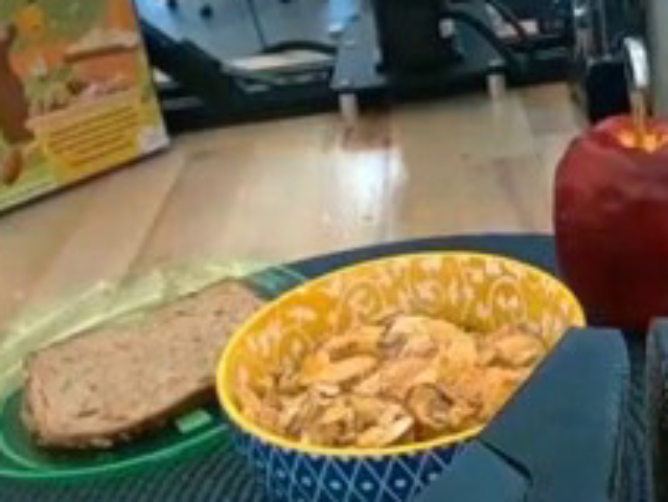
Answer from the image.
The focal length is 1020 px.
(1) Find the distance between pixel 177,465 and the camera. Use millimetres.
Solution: 396 millimetres.
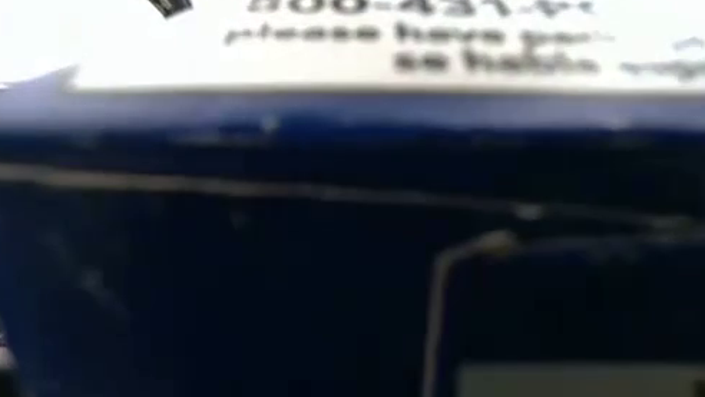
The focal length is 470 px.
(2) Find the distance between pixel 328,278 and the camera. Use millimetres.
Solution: 48 millimetres.
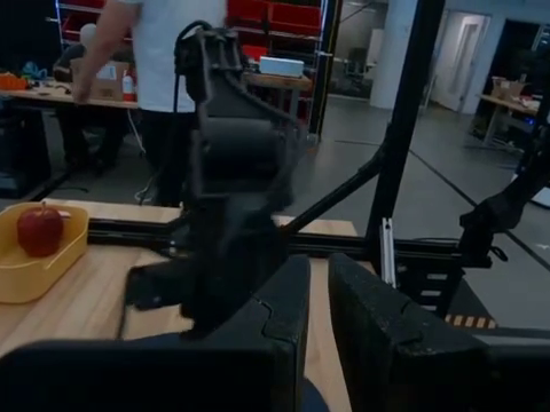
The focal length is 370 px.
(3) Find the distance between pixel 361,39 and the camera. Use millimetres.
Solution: 5377 millimetres.
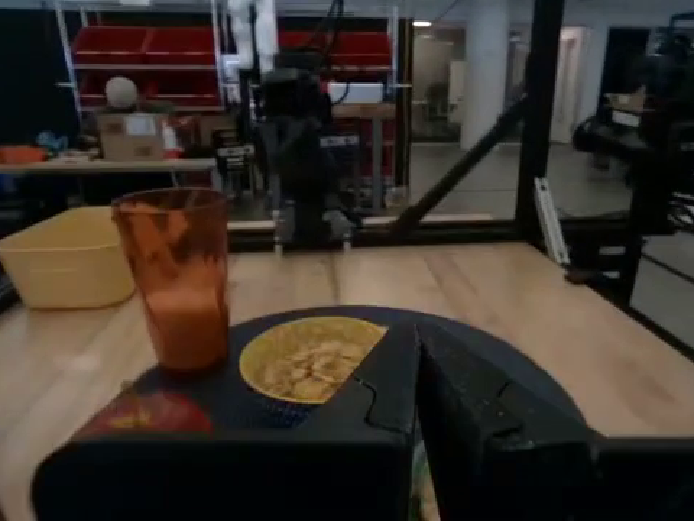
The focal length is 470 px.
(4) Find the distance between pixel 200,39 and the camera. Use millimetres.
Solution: 4366 millimetres.
